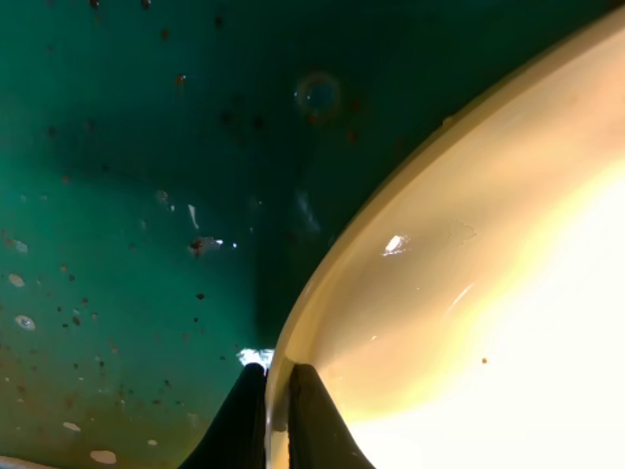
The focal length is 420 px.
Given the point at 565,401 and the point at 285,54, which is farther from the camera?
the point at 565,401

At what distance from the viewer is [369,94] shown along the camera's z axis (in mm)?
69

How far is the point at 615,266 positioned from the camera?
97 millimetres

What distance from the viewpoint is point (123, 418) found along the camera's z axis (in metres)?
0.121

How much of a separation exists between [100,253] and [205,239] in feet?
0.075

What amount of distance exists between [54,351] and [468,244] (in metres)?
0.104

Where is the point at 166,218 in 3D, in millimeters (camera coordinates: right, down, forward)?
(-28, -3, 79)

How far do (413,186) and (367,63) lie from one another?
0.026 meters

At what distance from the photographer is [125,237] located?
0.267ft

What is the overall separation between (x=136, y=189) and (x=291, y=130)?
0.031 metres

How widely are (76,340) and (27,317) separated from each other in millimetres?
12

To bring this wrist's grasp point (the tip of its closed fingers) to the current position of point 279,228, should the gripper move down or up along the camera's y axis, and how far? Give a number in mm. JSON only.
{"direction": "up", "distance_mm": 35}

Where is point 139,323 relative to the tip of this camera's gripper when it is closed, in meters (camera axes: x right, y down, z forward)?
(-0.032, -0.013, 0.001)

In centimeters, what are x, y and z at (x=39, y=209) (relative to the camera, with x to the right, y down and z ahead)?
(-5.3, -0.5, 7.8)

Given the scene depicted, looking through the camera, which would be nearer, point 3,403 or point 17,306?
point 17,306

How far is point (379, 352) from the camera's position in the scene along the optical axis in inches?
4.21

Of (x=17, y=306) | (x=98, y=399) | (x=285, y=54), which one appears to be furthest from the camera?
(x=98, y=399)

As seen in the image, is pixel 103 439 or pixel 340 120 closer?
pixel 340 120

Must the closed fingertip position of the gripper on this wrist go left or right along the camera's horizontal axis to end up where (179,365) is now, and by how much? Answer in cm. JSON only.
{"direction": "left", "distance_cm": 2.5}

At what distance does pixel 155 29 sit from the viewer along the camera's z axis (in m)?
0.060

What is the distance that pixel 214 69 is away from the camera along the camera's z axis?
0.207 feet

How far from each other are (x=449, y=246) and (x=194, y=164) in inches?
2.17

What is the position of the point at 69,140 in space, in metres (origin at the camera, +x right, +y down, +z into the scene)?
(-0.042, -0.016, 0.070)

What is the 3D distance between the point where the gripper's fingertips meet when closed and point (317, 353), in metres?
0.013

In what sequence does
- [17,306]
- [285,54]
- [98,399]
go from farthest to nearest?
1. [98,399]
2. [17,306]
3. [285,54]

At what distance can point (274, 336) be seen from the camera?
9.8 centimetres

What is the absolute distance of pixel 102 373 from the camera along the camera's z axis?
10.8 cm
